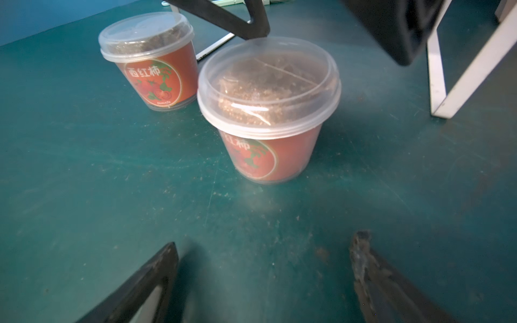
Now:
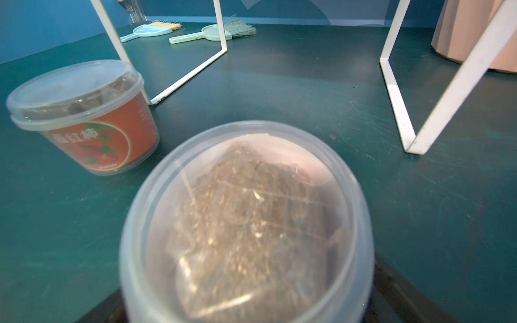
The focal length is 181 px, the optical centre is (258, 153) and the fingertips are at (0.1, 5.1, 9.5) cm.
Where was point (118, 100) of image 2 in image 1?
[175, 44]
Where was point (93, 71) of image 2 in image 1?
[156, 19]
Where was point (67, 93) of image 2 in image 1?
[139, 34]
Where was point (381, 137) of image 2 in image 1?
[410, 101]
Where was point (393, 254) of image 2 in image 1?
[397, 189]
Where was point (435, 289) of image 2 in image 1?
[430, 217]
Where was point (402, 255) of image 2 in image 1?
[406, 191]
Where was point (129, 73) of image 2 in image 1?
[183, 23]
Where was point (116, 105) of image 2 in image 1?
[174, 48]
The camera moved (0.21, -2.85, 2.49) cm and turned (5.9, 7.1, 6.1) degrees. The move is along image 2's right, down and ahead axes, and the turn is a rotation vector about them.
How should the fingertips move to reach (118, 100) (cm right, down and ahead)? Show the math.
In image 1: (175, 44)
Lens distortion: small, but non-square pixels can throw off triangulation
Estimated depth ≈ 13.1 cm
Right of the camera ≈ -10.1 cm
Down from the camera ≈ -3.5 cm
Offset = (right, down, depth) − fingertips = (-10.1, -3.5, 13.1) − (0.1, 5.1, 9.5) = (-10.2, -8.6, 3.6) cm
Between the fingers? no
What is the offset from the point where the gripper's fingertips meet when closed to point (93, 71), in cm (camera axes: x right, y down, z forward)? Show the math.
In image 1: (156, 19)
Lens distortion: small
With the camera's turn undone = (156, 19) rotated by (-5.9, -7.1, -6.1) degrees = (119, 49)
Parallax in x = 119 − 93 = 26 px
Pixels from centre = 119 − 258 = -139 px
Depth = (focal length × move right − pixels from centre × move ahead) ÷ parallax = (181 × 0.21 − (-139) × 2.49) ÷ 26 = (38.01 − (-346.11)) ÷ 26 = 384.12 ÷ 26 = 14.8 cm
Right of the camera ≈ -13.5 cm
Down from the camera ≈ -6.2 cm
Offset = (right, down, depth) − fingertips = (-13.5, -6.2, 14.8) − (0.1, 5.1, 9.5) = (-13.6, -11.3, 5.3) cm
Between the fingers? no
